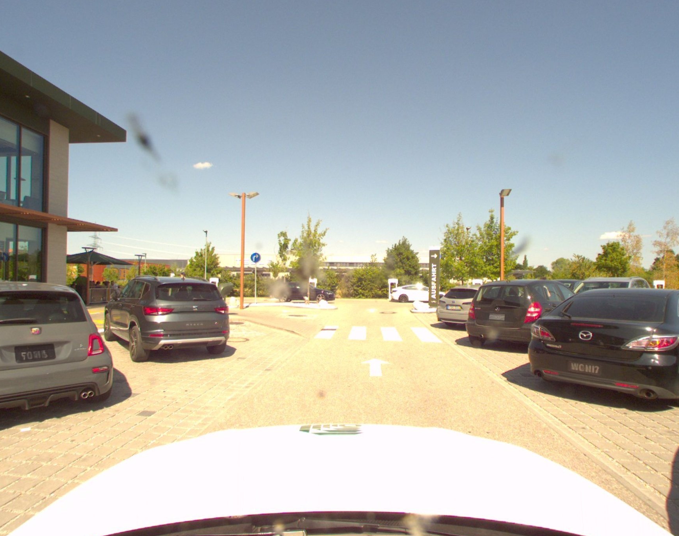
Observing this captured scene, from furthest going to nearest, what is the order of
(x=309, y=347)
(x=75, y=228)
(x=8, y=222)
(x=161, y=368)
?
(x=75, y=228), (x=8, y=222), (x=309, y=347), (x=161, y=368)

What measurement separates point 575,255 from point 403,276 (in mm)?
32176

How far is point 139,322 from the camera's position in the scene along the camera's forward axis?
6.50m

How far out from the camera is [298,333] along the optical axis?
11.4 metres

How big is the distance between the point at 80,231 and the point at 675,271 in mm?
60600

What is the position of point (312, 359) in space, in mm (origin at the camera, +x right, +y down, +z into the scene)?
(-558, 1814, 7576)

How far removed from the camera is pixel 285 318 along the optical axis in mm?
15435

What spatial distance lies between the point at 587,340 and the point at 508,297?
373cm

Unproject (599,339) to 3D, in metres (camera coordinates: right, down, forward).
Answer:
(3.12, 0.86, 4.70)

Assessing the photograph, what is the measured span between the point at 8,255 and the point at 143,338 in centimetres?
2453

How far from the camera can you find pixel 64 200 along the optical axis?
18.2 m

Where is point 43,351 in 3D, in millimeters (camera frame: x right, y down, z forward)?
(-3297, 911, 4074)

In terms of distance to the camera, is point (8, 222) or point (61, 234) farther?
point (61, 234)

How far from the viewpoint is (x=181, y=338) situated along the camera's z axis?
689 cm

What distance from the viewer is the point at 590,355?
15.7 ft

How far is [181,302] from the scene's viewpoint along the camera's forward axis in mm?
6965

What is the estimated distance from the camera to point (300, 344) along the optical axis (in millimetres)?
9658

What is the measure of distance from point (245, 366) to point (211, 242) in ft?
122

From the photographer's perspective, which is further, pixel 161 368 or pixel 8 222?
pixel 8 222

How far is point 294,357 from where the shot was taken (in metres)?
7.92

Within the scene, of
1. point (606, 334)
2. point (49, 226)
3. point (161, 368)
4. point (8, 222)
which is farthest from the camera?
point (49, 226)

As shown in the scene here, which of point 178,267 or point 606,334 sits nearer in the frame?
point 606,334

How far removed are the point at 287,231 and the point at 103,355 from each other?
1200 inches
